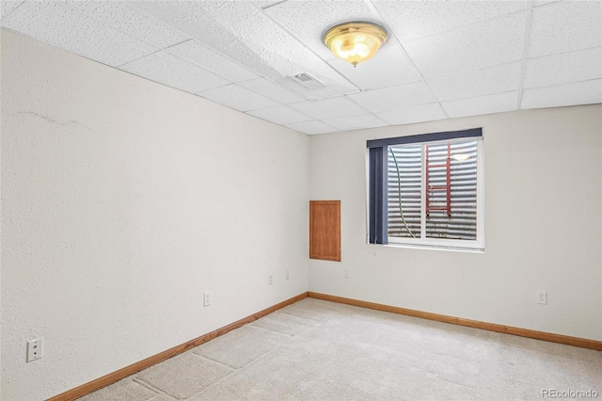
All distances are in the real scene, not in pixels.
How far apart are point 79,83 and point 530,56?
3.09 meters

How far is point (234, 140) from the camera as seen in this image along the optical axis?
3.79m

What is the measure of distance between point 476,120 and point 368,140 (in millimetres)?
1281

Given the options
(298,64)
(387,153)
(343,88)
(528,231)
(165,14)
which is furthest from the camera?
(387,153)

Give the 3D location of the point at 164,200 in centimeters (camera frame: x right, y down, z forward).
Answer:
(-119, 0, 303)

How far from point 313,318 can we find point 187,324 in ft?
4.91

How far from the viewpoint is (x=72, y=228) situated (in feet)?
7.89

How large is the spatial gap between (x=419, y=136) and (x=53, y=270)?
12.6ft

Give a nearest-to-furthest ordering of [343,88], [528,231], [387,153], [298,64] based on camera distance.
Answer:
[298,64]
[343,88]
[528,231]
[387,153]

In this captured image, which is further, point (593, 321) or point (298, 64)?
point (593, 321)

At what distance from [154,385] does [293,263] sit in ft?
8.07

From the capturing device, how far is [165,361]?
2955 millimetres

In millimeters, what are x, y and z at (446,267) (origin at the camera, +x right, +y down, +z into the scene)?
(1689, 782, 4059)

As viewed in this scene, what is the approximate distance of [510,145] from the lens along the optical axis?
147 inches

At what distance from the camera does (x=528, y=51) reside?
2.27 m

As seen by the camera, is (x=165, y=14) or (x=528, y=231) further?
(x=528, y=231)

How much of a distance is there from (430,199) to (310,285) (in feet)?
6.86

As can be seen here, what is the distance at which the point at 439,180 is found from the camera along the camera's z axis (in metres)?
4.82

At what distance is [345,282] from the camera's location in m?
4.74

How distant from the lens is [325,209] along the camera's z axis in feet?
16.2

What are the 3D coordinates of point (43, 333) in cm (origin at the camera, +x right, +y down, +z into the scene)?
(-165, 85, 224)

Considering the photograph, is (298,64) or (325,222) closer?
(298,64)

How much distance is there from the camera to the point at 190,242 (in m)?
3.27
